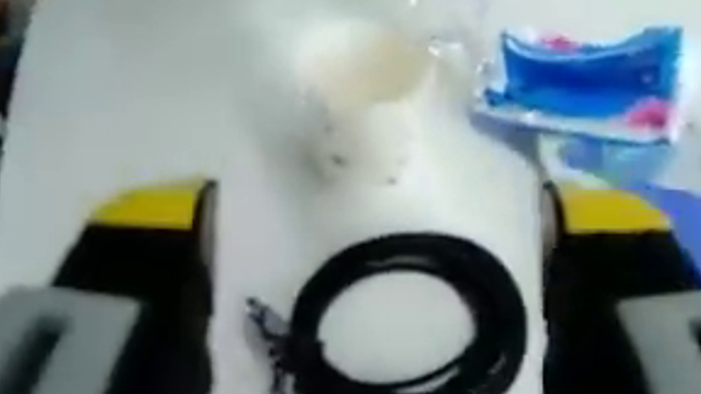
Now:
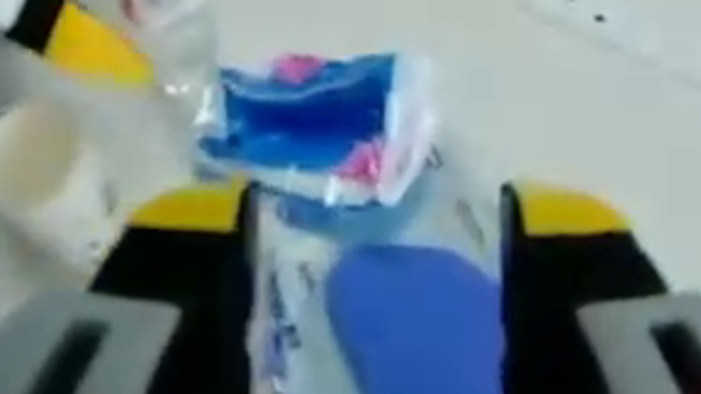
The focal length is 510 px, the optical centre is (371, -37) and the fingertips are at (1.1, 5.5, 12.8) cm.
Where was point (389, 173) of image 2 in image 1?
[674, 120]
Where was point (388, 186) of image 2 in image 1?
[673, 129]
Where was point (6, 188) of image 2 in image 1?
[342, 82]
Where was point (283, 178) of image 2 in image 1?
[563, 123]
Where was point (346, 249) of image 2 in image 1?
[618, 186]
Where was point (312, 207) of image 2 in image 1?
[592, 148]
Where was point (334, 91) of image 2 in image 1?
[623, 55]
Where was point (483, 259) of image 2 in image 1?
out of view
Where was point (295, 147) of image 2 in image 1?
[571, 99]
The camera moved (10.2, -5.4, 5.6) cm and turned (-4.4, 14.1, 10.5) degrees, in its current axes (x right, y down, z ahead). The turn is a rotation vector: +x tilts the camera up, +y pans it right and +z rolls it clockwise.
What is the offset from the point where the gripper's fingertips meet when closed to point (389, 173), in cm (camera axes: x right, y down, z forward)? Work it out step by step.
Same point in image 1: (674, 120)
Lens distortion: large, but it mostly cancels out here
Corrected for the turn = (674, 120) rotated by (4.4, -14.1, -10.5) degrees = (537, 24)
Shift in y = 24 - 173 = -149 px
Pixels from centre = 24 - (-37) = 61 px
Depth = (focal length * move down - pixels from centre * move ahead) / shift = (510 * (-5.4) - 61 * 5.6) / (-149) = (-2754 - 341.6) / (-149) = -3095.6 / (-149) = 20.8 cm
Right of the camera ≈ 0.8 cm
Down from the camera ≈ 9.1 cm
Offset = (right, down, depth) - fingertips = (0.8, 9.1, 20.8) - (1.1, 5.5, 12.8) = (-0.3, 3.6, 8.0) cm
Between the fingers? no
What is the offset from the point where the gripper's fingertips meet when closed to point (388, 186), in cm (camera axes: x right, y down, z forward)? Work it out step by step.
Same point in image 1: (673, 129)
Lens distortion: large, but it mostly cancels out here
Corrected for the turn = (673, 129) rotated by (4.4, -14.1, -10.5) degrees = (537, 32)
Shift in y = 32 - 186 = -154 px
Pixels from centre = 32 - (-37) = 69 px
Depth = (focal length * move down - pixels from centre * move ahead) / shift = (510 * (-5.4) - 69 * 5.6) / (-154) = (-2754 - 386.4) / (-154) = -3140.4 / (-154) = 20.4 cm
Right of the camera ≈ 0.7 cm
Down from the camera ≈ 9.6 cm
Offset = (right, down, depth) - fingertips = (0.7, 9.6, 20.4) - (1.1, 5.5, 12.8) = (-0.4, 4.1, 7.6) cm
Between the fingers? no
